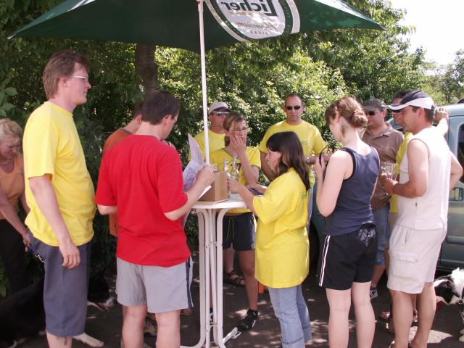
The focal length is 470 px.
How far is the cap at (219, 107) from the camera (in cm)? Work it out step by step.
Endpoints: (208, 109), (229, 107)
Physical size ≈ 18.3 cm
Size in the image = √((229 - 208)² + (109 - 107)²) = 21 px
Depth = focal length · physical size / size in the image = 470 · 18.3 / 21 = 409.6 cm
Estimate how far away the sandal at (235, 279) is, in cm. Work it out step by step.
Endpoints: (223, 274), (244, 282)
Physical size ≈ 22.2 cm
Size in the image = √((244 - 223)² + (282 - 274)²) = 22 px
Depth = focal length · physical size / size in the image = 470 · 22.2 / 22 = 474.3 cm
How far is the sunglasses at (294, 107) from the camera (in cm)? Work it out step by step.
Endpoints: (285, 108), (300, 107)
Physical size ≈ 13.6 cm
Size in the image = √((300 - 285)² + (108 - 107)²) = 15 px
Depth = focal length · physical size / size in the image = 470 · 13.6 / 15 = 426.1 cm
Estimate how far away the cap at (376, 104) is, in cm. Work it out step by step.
Endpoints: (362, 104), (385, 104)
Physical size ≈ 20.1 cm
Size in the image = 385 - 362 = 23 px
Depth = focal length · physical size / size in the image = 470 · 20.1 / 23 = 410.7 cm
